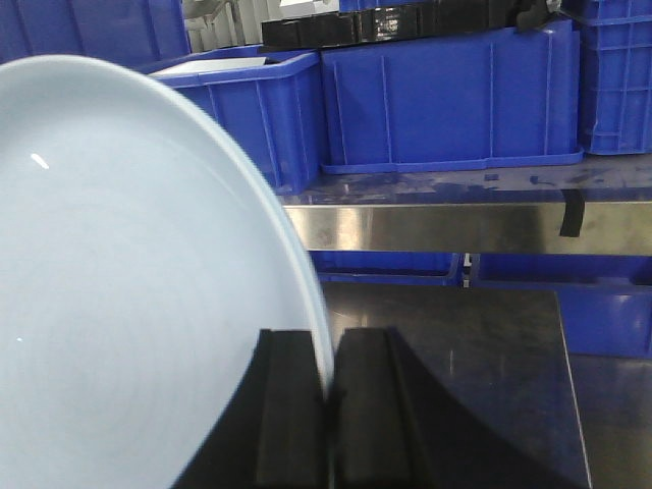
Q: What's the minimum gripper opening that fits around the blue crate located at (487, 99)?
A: 16.8 centimetres
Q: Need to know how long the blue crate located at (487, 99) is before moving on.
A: 32.0 centimetres
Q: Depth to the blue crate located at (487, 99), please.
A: 65.3 centimetres
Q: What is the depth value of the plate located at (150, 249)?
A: 15.2 centimetres
